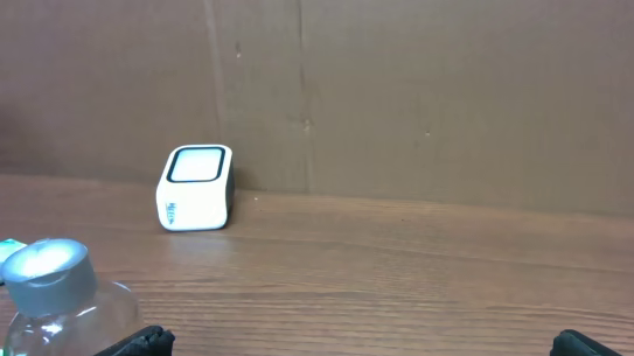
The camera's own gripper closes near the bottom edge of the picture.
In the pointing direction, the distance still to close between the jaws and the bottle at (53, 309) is 63 mm.
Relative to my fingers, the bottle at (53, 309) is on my left.
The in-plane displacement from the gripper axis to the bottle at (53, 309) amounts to 144 mm to the left and 41 mm down.
